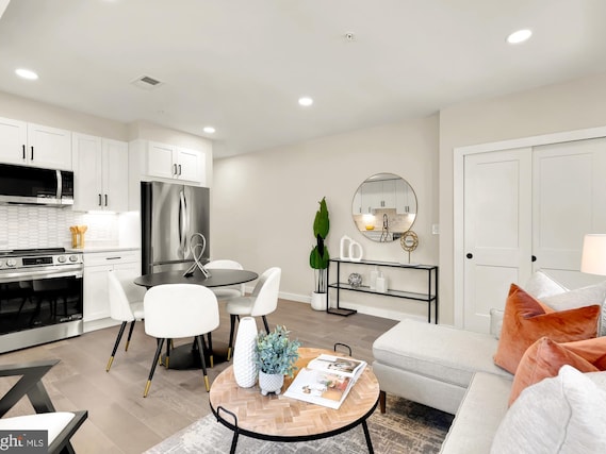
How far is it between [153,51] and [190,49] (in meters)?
0.30

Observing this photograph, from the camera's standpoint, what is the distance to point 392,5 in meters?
2.09

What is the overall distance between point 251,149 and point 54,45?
3.45 meters

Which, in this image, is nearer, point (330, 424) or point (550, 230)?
point (330, 424)

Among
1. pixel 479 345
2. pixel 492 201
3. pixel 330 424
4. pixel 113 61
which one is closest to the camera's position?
pixel 330 424

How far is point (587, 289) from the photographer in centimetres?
169

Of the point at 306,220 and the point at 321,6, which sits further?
the point at 306,220

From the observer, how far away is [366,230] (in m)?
4.70

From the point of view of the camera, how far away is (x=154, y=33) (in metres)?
2.45

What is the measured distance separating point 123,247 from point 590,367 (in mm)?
4729

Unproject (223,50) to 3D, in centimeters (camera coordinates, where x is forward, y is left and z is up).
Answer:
(265, 62, 138)

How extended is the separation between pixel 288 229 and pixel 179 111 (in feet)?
8.01

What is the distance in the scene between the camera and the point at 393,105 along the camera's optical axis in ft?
12.5

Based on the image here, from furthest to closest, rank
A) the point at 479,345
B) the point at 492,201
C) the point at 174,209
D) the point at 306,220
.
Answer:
the point at 306,220 → the point at 174,209 → the point at 492,201 → the point at 479,345

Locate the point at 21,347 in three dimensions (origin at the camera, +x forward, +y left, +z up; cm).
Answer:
(343, 276, -118)

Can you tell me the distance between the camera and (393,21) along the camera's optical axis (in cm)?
225

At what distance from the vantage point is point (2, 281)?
10.8 feet

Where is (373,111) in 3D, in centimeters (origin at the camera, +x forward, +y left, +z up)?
(399, -84, 138)

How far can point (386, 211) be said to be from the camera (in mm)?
4547

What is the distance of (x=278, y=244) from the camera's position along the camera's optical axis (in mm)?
5754

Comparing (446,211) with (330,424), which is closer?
(330,424)

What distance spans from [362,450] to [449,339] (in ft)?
2.81

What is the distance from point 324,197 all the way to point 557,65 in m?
3.13
